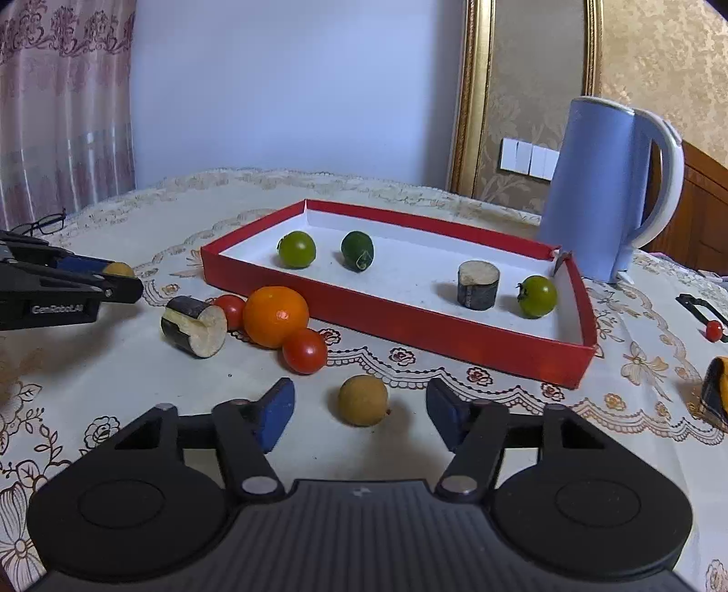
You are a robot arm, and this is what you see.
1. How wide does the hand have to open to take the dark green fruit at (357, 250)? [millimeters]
33 mm wide.
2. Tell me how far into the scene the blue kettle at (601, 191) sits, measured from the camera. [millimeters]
Estimated at 318 mm.
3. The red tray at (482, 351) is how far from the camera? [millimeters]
About 207 mm.
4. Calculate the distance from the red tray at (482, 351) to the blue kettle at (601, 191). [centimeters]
Roughly 29.0 cm.
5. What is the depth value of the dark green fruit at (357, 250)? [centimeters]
Roughly 30.7 cm.
